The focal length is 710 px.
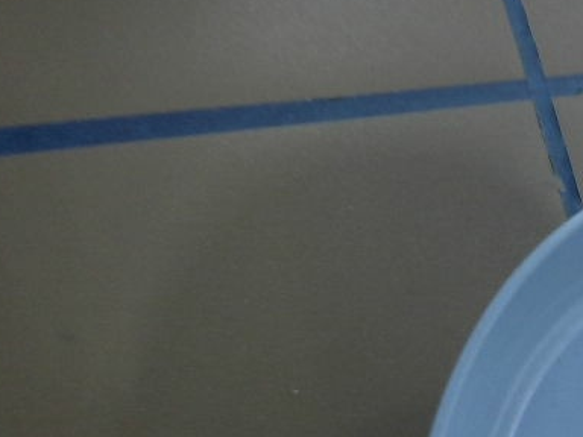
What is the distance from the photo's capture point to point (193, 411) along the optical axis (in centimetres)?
23.5

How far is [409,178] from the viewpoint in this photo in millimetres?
273

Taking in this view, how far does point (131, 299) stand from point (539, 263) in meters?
0.132

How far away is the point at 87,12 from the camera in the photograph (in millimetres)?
258

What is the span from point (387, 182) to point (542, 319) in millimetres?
100

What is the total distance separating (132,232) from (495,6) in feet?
0.603

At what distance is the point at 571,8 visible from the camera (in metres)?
0.314

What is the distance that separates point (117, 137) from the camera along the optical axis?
0.251m

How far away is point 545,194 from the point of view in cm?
28.7

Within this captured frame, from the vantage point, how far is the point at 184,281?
0.800 ft

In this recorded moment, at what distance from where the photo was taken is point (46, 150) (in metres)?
0.244

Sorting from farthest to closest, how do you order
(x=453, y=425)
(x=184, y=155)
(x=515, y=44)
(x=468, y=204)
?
(x=515, y=44), (x=468, y=204), (x=184, y=155), (x=453, y=425)

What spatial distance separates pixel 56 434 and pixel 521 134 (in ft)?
0.679

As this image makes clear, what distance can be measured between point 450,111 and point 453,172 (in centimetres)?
2.6

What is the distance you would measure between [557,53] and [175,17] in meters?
0.167

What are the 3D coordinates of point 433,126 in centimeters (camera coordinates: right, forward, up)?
(5.7, 28.2, 3.7)

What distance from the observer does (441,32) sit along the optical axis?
0.293 m

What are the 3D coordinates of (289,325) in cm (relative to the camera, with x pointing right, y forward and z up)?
(-0.1, 24.9, -3.7)

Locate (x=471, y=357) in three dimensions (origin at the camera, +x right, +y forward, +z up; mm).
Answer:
(45, 174, -35)

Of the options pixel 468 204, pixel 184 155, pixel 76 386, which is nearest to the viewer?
pixel 76 386

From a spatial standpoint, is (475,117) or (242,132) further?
(475,117)

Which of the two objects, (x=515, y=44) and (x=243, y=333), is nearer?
(x=243, y=333)
